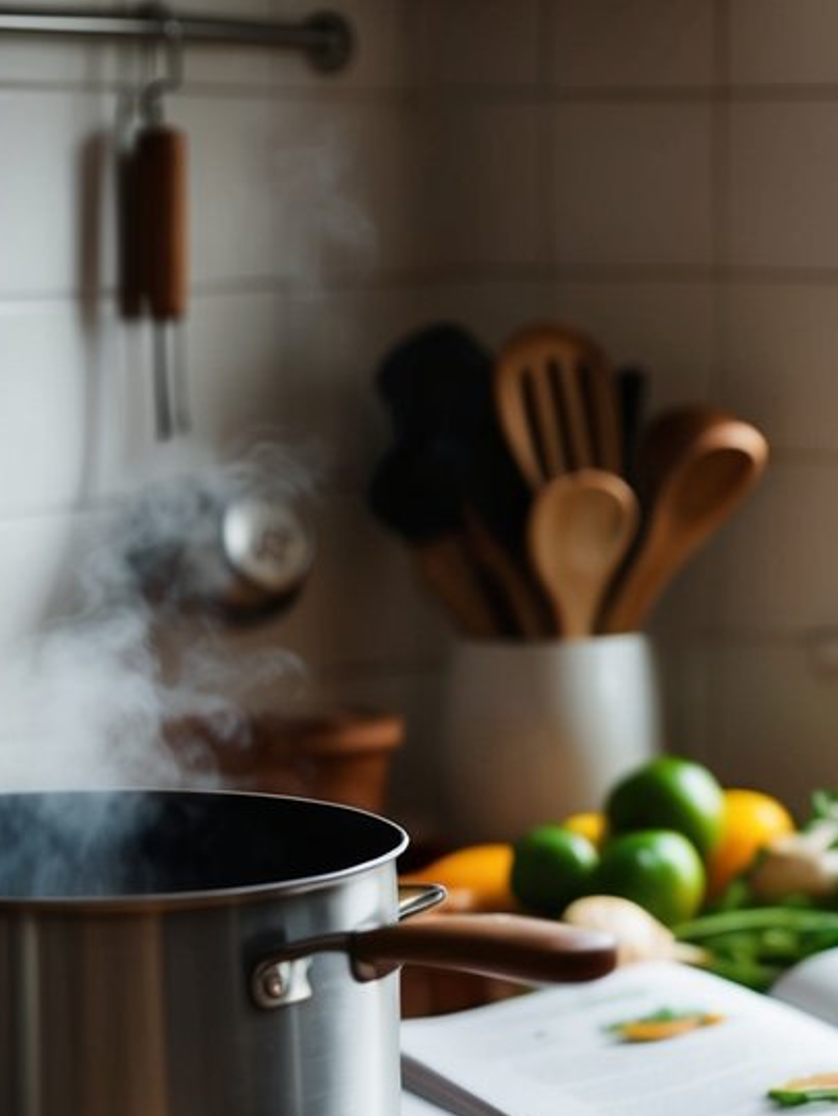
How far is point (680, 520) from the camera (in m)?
2.033
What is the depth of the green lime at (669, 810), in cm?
187.7
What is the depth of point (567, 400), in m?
2.045
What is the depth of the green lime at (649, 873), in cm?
177.5
